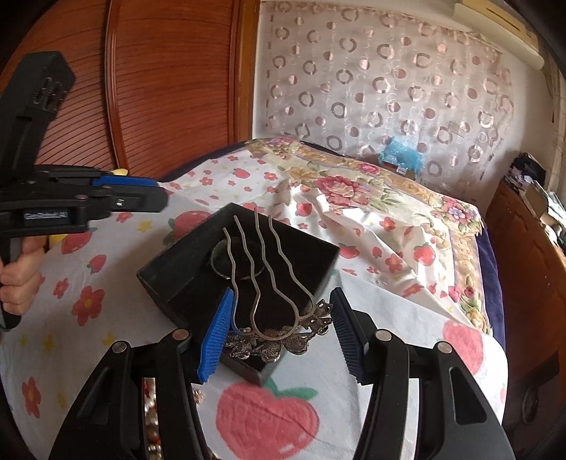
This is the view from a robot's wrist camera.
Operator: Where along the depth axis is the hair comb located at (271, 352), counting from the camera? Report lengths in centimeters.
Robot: Approximately 9.7 centimeters.
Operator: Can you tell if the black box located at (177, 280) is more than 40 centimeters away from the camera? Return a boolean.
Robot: False
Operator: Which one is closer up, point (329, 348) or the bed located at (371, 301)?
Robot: Point (329, 348).
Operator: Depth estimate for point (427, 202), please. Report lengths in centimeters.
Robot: Approximately 93.6 centimeters.
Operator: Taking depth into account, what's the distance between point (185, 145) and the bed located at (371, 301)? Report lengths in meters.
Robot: Approximately 1.058 meters.
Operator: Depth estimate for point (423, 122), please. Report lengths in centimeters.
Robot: Approximately 131.6 centimeters.
